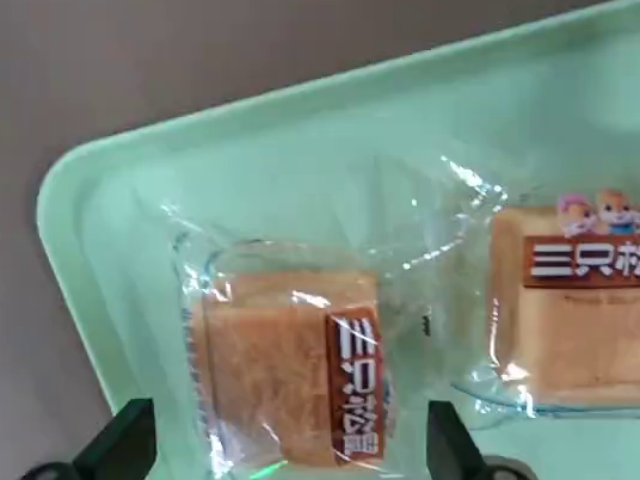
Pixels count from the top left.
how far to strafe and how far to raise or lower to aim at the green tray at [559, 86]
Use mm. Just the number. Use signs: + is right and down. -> 105, -115
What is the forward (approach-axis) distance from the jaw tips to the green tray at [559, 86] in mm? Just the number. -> 46
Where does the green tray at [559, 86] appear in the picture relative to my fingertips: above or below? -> above
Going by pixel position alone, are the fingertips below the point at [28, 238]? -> yes
